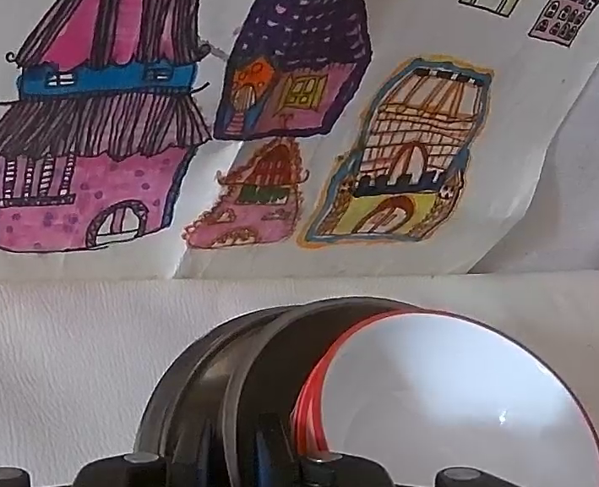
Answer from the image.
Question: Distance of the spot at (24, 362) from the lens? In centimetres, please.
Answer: Maybe 19.9 cm.

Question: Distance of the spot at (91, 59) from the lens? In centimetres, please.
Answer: Maybe 18.5 cm.

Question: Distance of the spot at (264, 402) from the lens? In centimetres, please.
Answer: Maybe 14.9 cm.

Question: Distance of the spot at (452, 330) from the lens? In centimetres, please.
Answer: Maybe 18.7 cm.

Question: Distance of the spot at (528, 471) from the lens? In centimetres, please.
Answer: Maybe 17.1 cm.

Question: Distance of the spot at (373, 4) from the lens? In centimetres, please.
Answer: Maybe 22.1 cm.

